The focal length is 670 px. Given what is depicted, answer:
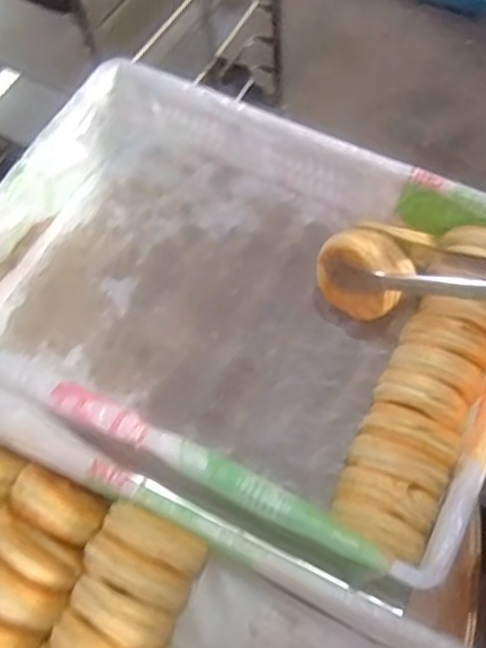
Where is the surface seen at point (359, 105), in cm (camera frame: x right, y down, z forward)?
(35.1, -65.7, 197.2)

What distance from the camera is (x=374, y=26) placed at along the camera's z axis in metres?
2.142

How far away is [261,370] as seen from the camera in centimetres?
78.6

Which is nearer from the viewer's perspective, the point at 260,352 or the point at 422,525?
the point at 422,525

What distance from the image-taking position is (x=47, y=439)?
2.135 ft

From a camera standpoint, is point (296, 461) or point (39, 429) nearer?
point (39, 429)

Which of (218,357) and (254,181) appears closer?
(218,357)

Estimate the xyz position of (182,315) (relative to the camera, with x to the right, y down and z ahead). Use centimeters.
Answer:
(-7.1, -1.1, 81.9)

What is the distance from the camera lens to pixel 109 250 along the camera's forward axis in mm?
871

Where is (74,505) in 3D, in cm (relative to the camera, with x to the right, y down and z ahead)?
(-15.5, 16.8, 64.9)

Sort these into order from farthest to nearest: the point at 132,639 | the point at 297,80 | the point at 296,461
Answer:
1. the point at 297,80
2. the point at 296,461
3. the point at 132,639

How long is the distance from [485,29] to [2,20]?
5.193 ft

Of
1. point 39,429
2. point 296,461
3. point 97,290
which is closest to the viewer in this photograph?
point 39,429

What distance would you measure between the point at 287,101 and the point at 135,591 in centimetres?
153.3

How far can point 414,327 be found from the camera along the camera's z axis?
2.345ft

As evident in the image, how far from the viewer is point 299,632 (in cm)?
66.0

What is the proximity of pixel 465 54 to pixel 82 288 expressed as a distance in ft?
5.721

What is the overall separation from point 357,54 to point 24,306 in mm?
1624

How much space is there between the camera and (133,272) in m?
0.855

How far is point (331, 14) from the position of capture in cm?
209.4

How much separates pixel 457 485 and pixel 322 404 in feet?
0.682

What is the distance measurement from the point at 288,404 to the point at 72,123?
1.424ft

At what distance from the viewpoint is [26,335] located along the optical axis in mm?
827
